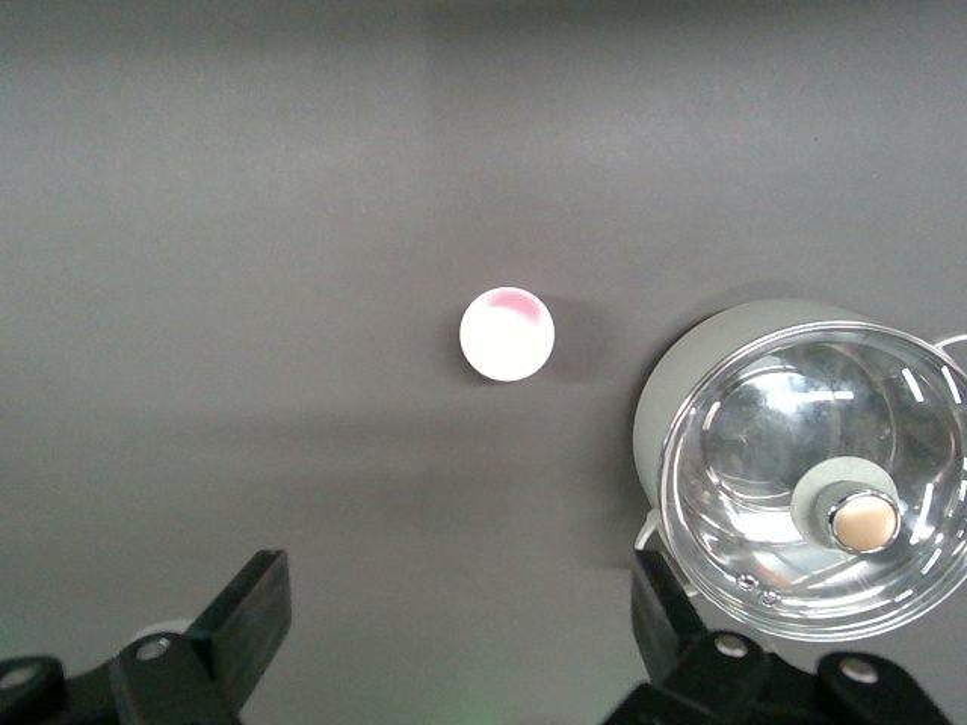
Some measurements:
> How wide should I open the fingers to get around the cup in cm? Answer in JSON.
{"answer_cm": 8.0}
> Camera-to-cup range in cm? Answer in JSON.
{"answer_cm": 50.6}
